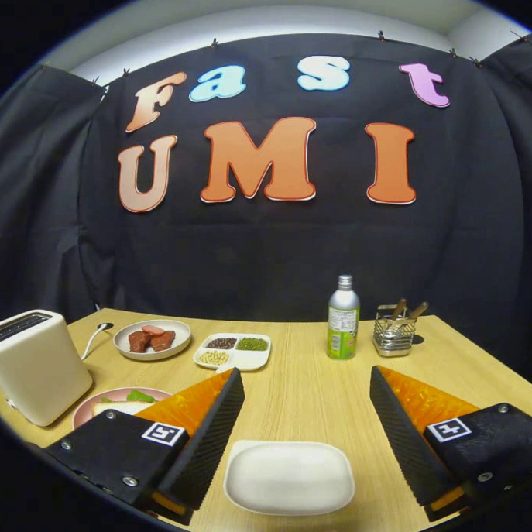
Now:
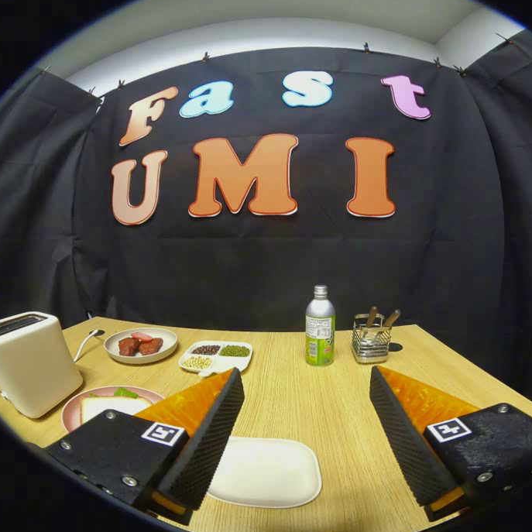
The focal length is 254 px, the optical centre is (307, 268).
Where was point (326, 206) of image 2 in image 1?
[345, 192]
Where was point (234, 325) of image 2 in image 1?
[250, 316]
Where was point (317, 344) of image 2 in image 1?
[340, 337]
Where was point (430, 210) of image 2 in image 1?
[451, 199]
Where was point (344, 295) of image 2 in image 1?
[362, 284]
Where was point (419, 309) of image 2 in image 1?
[438, 300]
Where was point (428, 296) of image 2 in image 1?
[447, 286]
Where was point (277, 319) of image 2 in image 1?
[295, 309]
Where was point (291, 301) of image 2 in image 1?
[309, 290]
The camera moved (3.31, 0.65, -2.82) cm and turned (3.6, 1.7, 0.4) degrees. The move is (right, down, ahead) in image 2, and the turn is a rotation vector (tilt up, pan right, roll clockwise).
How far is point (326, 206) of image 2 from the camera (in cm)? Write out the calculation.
Match in image 1: (345, 192)
Lens distortion: too large to triangulate
Estimated depth: about 77.2 cm
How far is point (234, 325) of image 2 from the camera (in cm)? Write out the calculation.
Match in image 1: (250, 316)
Lens distortion: too large to triangulate
Estimated depth: about 84.7 cm
